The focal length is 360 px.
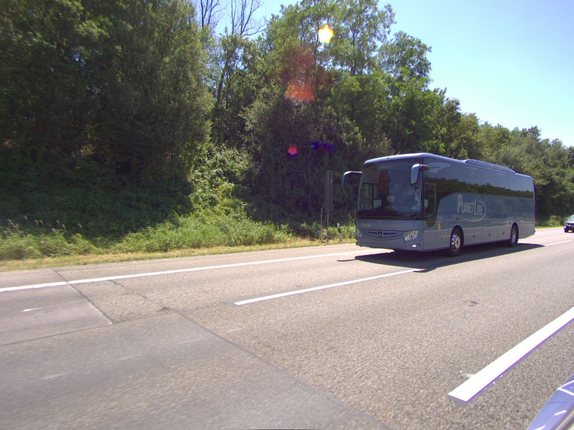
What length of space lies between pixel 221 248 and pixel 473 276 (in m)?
9.04

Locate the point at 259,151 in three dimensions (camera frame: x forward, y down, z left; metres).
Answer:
(27.40, -4.70, 2.17)

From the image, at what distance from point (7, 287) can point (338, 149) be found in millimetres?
21366

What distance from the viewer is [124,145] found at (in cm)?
1819

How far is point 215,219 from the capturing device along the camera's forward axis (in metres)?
18.3

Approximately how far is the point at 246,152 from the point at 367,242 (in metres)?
15.9

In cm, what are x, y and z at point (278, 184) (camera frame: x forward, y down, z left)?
(2262, -187, 51)

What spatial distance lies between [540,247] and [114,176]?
19.7 m

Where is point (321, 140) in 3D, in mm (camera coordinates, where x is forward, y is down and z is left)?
(24151, -4890, -2374)

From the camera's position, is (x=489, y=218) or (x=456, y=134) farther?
(x=456, y=134)

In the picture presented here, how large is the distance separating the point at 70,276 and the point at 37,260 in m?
3.66

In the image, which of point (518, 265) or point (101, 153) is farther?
point (101, 153)

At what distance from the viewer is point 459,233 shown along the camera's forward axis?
12.6 metres

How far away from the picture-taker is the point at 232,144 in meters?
26.4

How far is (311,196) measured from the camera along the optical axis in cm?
2348

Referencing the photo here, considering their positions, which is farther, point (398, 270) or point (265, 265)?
point (265, 265)

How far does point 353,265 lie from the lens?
32.5 feet

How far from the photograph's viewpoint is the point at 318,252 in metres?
13.1

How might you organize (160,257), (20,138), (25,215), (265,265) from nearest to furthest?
(265,265)
(160,257)
(25,215)
(20,138)

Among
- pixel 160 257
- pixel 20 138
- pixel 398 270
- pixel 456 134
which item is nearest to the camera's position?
pixel 398 270

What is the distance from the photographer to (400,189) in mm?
13354

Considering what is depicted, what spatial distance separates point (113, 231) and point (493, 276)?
13678 millimetres

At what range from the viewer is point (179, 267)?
9433mm
